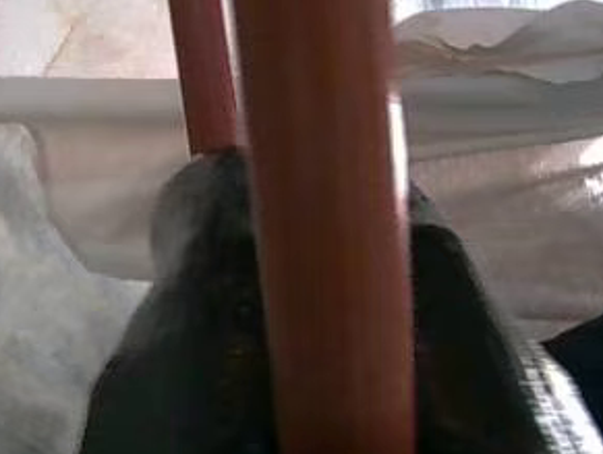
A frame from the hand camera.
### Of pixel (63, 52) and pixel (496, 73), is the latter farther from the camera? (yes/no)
no

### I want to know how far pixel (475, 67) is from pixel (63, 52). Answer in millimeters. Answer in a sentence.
A string stretched from pixel (475, 67) to pixel (63, 52) would measure 551 mm.

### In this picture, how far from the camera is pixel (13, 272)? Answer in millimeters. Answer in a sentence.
From where the picture was taken, pixel (13, 272) is about 887 mm away.

